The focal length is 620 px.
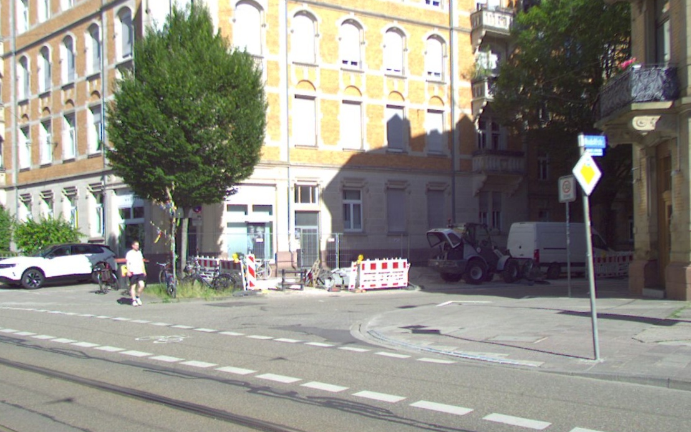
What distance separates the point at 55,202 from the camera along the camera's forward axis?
104 feet

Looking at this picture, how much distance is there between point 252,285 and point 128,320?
7.84m

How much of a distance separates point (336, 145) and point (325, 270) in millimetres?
7422

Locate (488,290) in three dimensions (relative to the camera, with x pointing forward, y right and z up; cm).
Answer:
(2192, 490, -253)

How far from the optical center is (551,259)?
2915cm

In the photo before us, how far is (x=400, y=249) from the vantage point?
31.6 meters

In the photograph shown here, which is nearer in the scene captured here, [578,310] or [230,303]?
[578,310]

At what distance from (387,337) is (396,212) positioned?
2158cm

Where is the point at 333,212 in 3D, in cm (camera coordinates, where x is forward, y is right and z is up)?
(2974, -58, 15)

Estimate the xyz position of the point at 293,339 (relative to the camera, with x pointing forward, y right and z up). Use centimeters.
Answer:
(1012, -87, -197)

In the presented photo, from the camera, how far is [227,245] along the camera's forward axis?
24454mm

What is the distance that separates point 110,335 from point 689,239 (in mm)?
12545

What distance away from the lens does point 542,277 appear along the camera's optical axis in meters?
26.5

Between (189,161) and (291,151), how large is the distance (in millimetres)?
8209

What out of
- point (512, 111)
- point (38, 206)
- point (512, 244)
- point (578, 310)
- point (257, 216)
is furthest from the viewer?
point (512, 111)

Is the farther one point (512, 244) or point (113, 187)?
point (512, 244)

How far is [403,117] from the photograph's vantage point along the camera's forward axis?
1269 inches

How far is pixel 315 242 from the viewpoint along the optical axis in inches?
1160

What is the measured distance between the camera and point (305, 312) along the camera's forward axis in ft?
48.0

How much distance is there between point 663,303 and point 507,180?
22.3 meters

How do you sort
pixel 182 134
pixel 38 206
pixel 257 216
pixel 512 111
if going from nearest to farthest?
1. pixel 182 134
2. pixel 257 216
3. pixel 38 206
4. pixel 512 111

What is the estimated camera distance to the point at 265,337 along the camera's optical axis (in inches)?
406

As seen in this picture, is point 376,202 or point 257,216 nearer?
point 257,216
